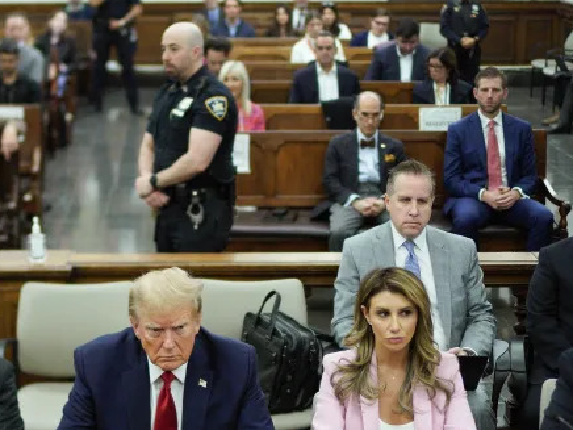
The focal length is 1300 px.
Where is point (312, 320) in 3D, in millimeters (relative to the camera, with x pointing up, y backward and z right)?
(-614, -7580, 149)

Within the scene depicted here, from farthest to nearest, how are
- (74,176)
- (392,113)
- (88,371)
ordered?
(74,176) → (392,113) → (88,371)

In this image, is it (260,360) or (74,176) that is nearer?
(260,360)

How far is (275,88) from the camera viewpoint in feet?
37.9

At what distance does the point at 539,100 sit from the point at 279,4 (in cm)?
380

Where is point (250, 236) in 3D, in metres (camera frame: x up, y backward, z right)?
(-0.13, -7.78, -0.22)

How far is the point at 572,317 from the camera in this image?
4.92 metres

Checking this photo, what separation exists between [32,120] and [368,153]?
9.08ft

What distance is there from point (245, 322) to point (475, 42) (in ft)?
37.1

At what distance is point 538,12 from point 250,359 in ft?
51.2

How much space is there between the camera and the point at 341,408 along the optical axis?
12.4ft

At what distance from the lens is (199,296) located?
364cm

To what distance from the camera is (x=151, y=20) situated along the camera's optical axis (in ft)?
59.3

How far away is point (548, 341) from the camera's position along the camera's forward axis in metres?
4.91

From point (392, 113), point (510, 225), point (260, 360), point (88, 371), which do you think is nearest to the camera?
point (88, 371)

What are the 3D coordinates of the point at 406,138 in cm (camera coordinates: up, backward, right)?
(48, -834, 76)

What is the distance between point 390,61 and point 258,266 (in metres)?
6.96

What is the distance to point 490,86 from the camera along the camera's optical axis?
304 inches

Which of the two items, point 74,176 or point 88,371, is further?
point 74,176

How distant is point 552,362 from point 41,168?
17.2ft

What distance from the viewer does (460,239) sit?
16.8 feet

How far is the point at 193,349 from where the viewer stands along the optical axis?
3752 mm

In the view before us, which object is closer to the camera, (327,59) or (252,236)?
(252,236)
